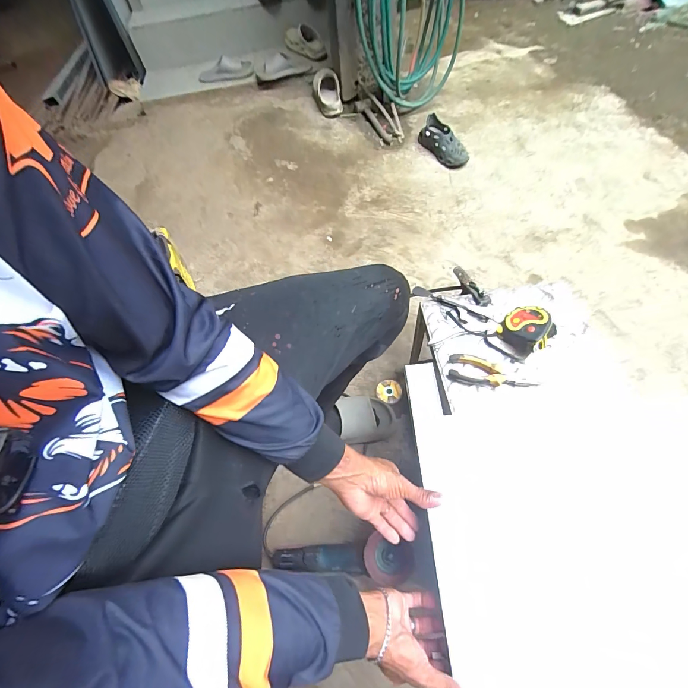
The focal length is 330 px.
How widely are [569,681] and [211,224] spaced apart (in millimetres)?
1478

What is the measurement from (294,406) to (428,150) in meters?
1.470

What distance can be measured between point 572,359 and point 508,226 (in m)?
0.754

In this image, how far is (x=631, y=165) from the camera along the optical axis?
1293 millimetres

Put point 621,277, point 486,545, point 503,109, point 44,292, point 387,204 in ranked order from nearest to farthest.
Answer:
point 44,292 < point 486,545 < point 621,277 < point 387,204 < point 503,109

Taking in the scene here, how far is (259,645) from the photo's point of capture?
281 millimetres

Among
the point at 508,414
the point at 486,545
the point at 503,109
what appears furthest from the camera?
the point at 503,109

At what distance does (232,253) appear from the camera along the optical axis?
46.43 inches

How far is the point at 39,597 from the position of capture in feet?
0.722

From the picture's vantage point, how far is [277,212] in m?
1.296

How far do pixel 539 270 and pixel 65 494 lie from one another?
4.088ft

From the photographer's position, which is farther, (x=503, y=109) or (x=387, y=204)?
(x=503, y=109)

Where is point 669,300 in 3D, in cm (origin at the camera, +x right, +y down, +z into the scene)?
(97.8, -13.1, 100.4)

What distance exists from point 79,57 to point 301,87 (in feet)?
4.334

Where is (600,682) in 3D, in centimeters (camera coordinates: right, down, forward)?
(31.0, 40.9, 40.3)

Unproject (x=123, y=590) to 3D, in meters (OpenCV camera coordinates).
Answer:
(-0.166, 0.186, 0.252)

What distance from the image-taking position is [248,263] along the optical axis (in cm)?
116.5

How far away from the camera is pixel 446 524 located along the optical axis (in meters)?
0.504

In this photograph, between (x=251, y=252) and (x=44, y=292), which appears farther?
(x=251, y=252)

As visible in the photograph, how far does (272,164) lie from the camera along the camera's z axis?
145.0 cm

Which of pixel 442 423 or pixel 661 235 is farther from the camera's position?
pixel 661 235

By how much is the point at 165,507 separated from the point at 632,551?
630 mm

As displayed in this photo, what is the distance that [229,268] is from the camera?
1.163m
